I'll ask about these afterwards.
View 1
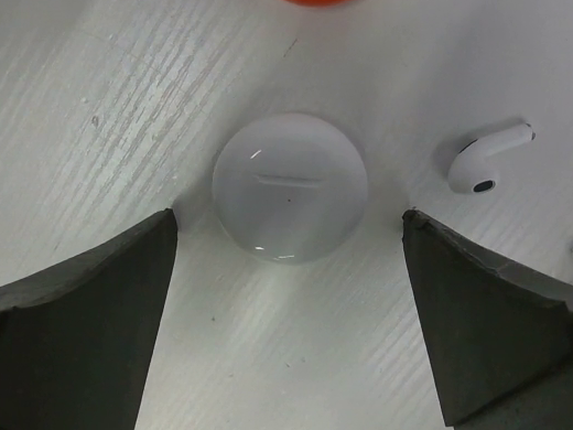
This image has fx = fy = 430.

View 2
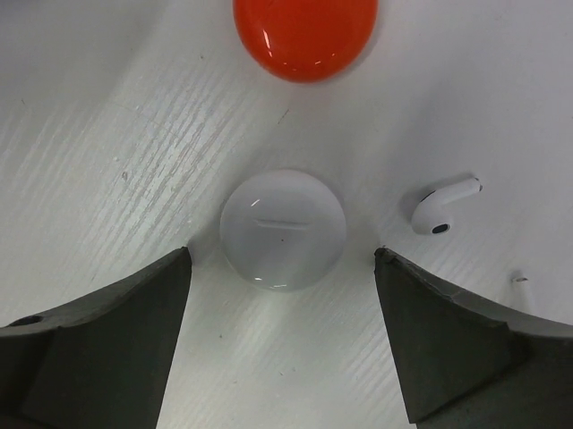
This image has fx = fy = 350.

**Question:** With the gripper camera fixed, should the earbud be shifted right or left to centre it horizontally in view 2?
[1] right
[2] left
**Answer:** [2]

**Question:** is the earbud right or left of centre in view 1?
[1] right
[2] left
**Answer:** [1]

